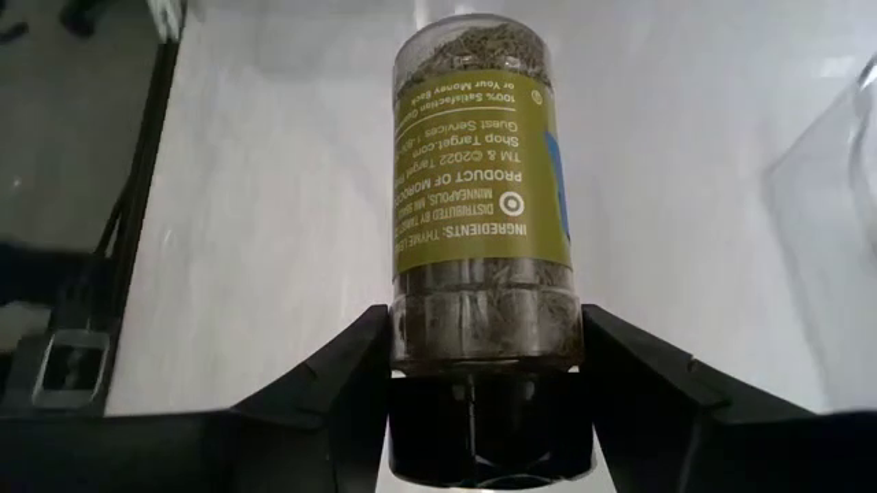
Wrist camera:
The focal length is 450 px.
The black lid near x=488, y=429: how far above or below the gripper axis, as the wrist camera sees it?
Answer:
0.2 cm down.
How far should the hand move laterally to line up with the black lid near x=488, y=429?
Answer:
0.3 cm to the left.
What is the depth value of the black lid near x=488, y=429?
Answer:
7.9 cm.
